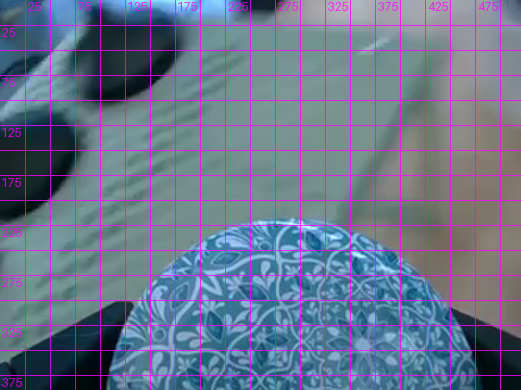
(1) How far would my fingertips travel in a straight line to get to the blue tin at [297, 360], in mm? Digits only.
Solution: 31
